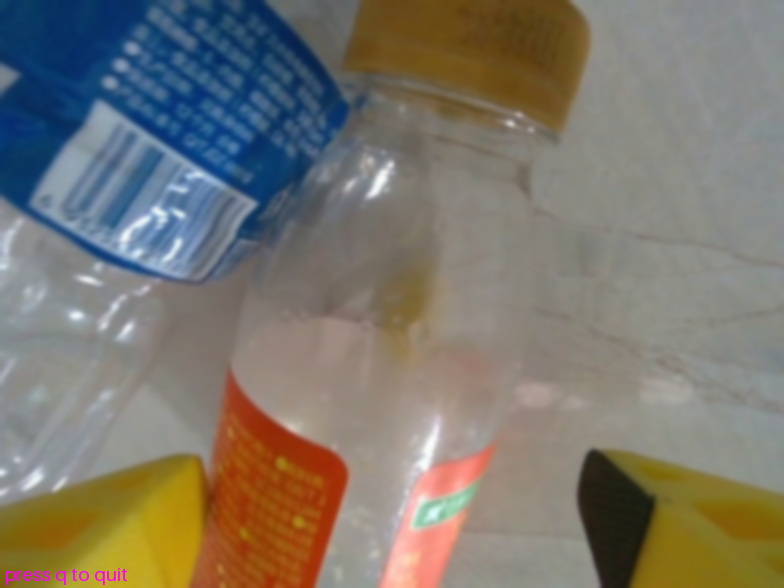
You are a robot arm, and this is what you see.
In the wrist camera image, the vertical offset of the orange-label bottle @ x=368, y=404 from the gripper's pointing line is 20 millimeters up.
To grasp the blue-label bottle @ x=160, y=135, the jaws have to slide left.
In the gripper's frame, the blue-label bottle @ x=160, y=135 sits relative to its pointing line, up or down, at 63 millimeters up.
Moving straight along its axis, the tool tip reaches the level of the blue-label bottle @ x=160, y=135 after 5 millimeters.
